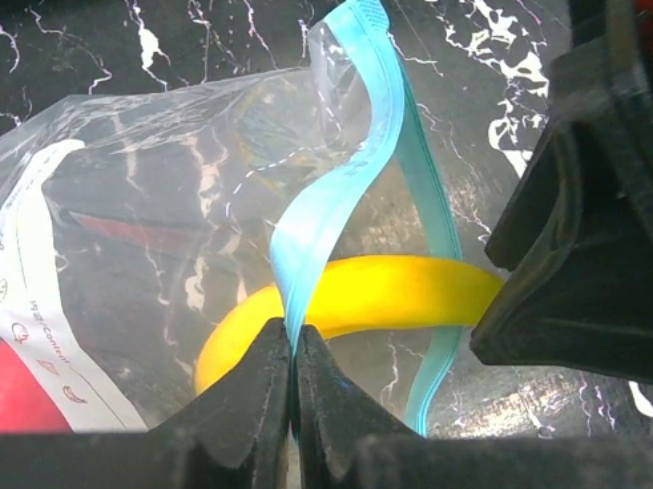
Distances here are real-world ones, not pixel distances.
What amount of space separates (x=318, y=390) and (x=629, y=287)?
0.10 metres

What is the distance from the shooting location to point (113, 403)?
302 millimetres

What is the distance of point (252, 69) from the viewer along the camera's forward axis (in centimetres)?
36.9

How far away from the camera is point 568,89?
0.367 feet

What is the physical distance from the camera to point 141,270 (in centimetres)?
32.1

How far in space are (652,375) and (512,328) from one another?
0.130 feet

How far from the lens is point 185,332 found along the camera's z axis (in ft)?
1.05

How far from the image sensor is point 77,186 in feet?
1.06

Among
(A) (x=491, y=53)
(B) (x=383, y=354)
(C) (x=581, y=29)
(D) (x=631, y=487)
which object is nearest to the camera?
(D) (x=631, y=487)

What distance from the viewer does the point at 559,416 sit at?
339 millimetres

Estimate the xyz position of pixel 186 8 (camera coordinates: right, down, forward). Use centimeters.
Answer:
(-9.1, -15.3, 37.3)

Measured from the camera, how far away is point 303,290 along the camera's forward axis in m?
0.12

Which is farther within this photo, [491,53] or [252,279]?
[491,53]

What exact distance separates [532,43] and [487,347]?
274 millimetres

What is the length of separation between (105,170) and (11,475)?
1.061 feet

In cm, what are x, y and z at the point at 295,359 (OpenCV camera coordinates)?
(-0.7, 2.5, 12.4)

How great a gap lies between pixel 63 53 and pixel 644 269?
34.8 centimetres

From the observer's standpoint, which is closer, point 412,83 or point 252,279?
point 252,279

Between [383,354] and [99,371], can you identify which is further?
[383,354]

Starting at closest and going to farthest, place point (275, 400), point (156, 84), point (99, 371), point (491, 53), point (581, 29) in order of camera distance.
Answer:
point (275, 400), point (581, 29), point (99, 371), point (156, 84), point (491, 53)

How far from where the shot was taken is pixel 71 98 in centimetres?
35.2

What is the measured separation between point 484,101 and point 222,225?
18.8 centimetres

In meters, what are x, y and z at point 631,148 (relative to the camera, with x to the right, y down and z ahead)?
(0.058, -0.018, 0.112)
